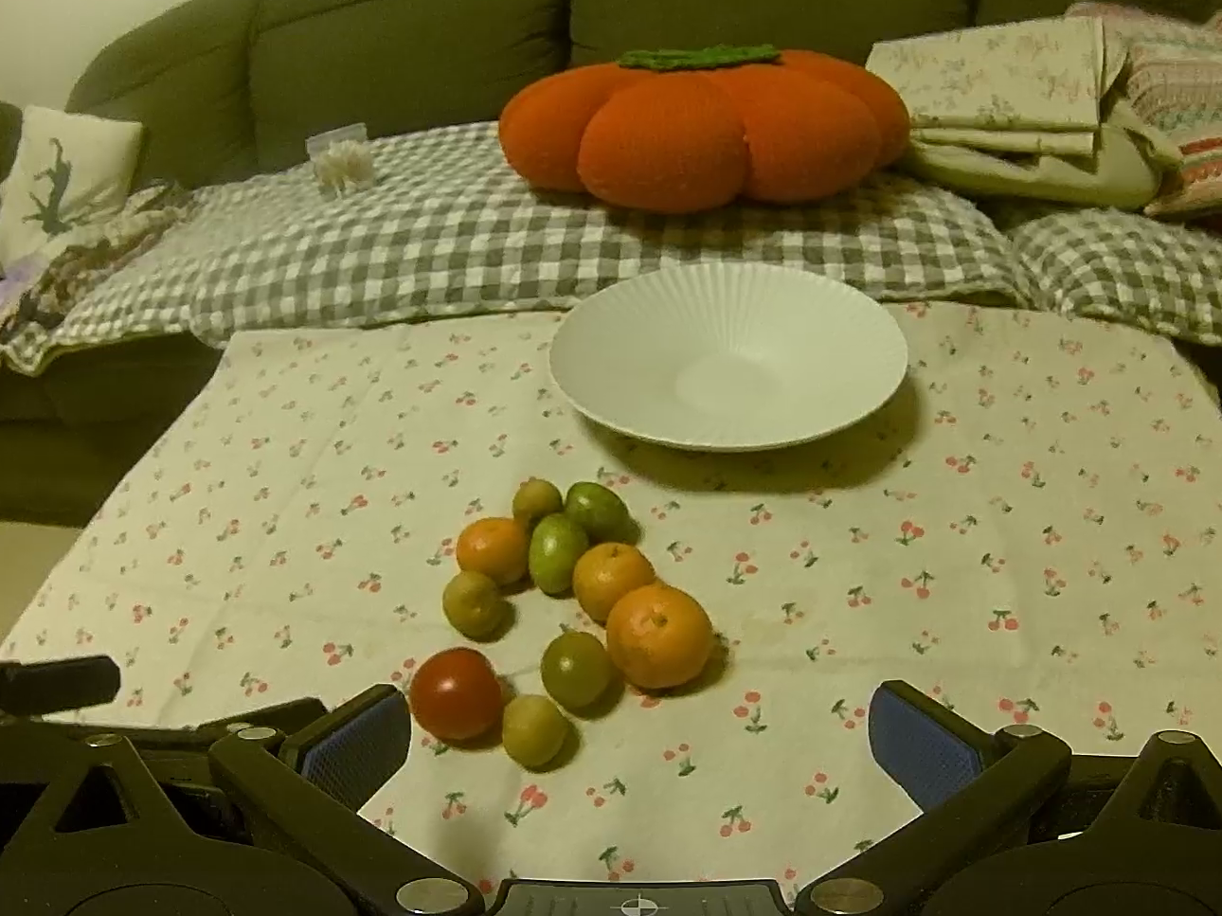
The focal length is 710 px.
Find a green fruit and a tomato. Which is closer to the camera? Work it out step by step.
Green fruit: at (558, 542), depth ≈ 31.5 cm
Tomato: at (453, 691), depth ≈ 25.7 cm
Compare the depths: 25.7 < 31.5
Closer to the camera: tomato
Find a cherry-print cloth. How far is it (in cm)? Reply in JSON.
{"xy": [1048, 537], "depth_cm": 31.5}
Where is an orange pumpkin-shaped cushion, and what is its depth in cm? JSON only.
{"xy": [648, 132], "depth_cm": 45.7}
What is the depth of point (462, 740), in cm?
26.6
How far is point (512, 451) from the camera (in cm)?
39.6
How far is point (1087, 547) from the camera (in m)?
0.307
